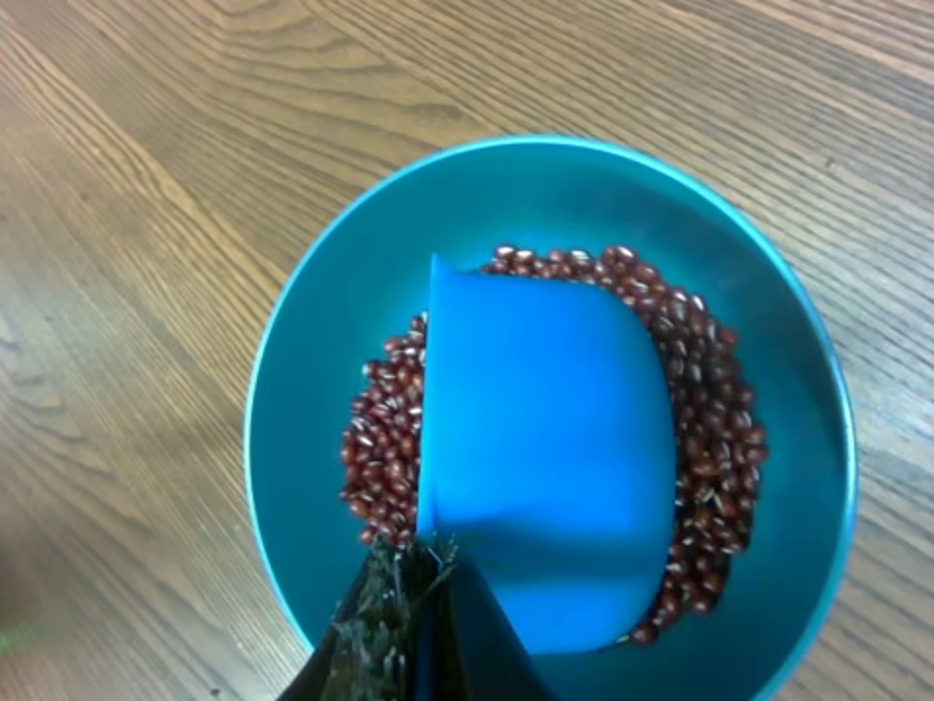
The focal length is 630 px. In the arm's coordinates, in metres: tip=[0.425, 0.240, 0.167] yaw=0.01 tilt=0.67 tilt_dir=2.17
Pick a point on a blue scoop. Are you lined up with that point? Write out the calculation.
Blue scoop: pixel (547, 441)
Going straight down, the gripper lands at: (610, 482)
Offset right in the image ≈ 0.013 m, ignoring height (the point only appears left of the landing spot because of the viewpoint)
Offset up in the image ≈ 0.020 m
Image right, in the arm's axes = (cos(yaw), sin(yaw)) = (cos(0.01), sin(0.01)) = (1.000, 0.010)
Image up, in the arm's axes = (-sin(yaw), cos(yaw)) = (-0.010, 1.000)
Move = offset right × image right + offset up × image up = 0.013 × (1.000, 0.010) + 0.020 × (-0.010, 1.000) = (0.013, 0.020) m
Target = tip + move = (0.425, 0.240) + (0.013, 0.020) = (0.438, 0.260) m
Length of the move = √(0.013² + 0.020²) = 0.024 m
Lined up (within 0.02 m)? 0.024 ≥ 0.02, so no
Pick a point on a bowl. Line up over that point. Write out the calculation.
Bowl: pixel (543, 193)
Going straight down, the gripper lands at: (610, 482)
Offset right in the image ≈ -0.006 m
Offset up in the image ≈ 0.093 m
Image right, in the arm's axes = (cos(yaw), sin(yaw)) = (cos(0.01), sin(0.01)) = (1.000, 0.010)
Image up, in the arm's axes = (-sin(yaw), cos(yaw)) = (-0.010, 1.000)
Move = offset right × image right + offset up × image up = -0.006 × (1.000, 0.010) + 0.093 × (-0.010, 1.000) = (-0.007, 0.093) m
Target = tip + move = (0.425, 0.240) + (-0.007, 0.093) = (0.418, 0.333) m
Length of the move = √((-0.007)² + 0.093²) = 0.093 m
Lined up already (within 0.02 m)? 0.093 ≥ 0.02, so no
